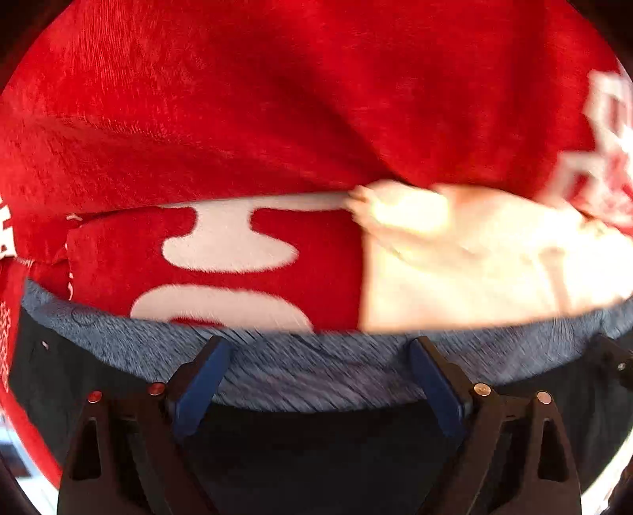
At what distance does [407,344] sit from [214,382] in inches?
3.97

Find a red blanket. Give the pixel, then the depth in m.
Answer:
[237,99], 0.082 m

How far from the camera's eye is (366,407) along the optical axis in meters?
0.118

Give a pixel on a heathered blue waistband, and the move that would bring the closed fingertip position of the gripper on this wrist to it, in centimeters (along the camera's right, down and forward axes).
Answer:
(309,372), offset (-0.4, 2.1, -0.7)

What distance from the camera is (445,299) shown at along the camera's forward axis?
126mm

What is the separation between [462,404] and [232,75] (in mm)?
150

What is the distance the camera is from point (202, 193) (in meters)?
0.144

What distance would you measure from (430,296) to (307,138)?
10.6cm

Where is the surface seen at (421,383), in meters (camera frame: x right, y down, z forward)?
(0.050, 0.054, 0.100)

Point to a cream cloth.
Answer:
(495, 262)

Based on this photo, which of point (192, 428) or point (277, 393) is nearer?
point (192, 428)

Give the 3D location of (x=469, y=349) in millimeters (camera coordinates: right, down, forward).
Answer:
(91, 48, 121)

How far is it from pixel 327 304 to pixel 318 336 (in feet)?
0.064

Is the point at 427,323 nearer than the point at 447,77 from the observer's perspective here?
No

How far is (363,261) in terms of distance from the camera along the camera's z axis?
0.468ft

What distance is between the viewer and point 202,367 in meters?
0.088

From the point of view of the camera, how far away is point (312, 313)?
0.445ft

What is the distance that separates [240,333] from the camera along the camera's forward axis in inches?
5.16

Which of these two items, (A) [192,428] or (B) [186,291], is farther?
(B) [186,291]

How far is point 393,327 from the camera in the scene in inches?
4.96
